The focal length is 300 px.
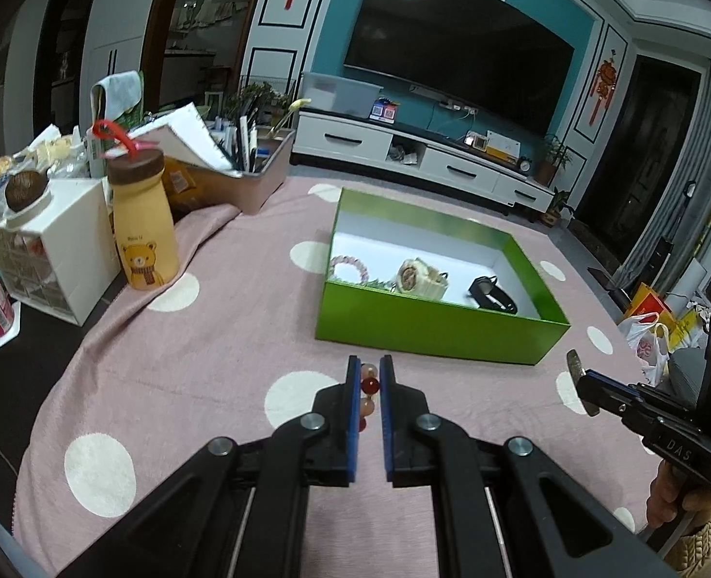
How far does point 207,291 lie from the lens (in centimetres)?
29.1

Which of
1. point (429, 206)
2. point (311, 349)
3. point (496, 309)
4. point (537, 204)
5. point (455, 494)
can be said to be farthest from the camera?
point (537, 204)

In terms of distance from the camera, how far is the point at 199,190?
366 millimetres

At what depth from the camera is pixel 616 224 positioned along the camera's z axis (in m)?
2.111

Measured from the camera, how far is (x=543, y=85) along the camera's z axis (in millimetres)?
1560

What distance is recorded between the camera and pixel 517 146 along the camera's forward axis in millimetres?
1954

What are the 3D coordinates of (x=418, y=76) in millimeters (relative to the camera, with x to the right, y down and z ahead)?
(418, -1452, 1627)

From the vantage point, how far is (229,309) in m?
0.282

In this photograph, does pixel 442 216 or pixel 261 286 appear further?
pixel 442 216

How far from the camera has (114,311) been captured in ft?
0.718

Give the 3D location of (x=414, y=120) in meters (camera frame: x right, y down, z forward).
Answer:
(0.418, -1.234, 1.901)

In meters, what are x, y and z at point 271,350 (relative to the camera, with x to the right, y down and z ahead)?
(-0.077, 0.056, 0.260)

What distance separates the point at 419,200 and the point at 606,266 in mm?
2518

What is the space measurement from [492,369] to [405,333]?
0.119 meters

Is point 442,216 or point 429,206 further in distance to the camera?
point 429,206

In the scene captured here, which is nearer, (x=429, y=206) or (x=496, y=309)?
(x=496, y=309)

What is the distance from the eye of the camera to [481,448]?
0.234 feet

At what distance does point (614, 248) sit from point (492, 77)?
1.924 metres

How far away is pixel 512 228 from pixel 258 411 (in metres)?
0.666

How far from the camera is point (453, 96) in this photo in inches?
67.37

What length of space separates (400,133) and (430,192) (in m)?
0.494

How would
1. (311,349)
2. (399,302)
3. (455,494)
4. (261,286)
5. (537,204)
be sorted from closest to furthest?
1. (455,494)
2. (399,302)
3. (311,349)
4. (261,286)
5. (537,204)

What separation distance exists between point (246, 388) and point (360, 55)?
2.082 m
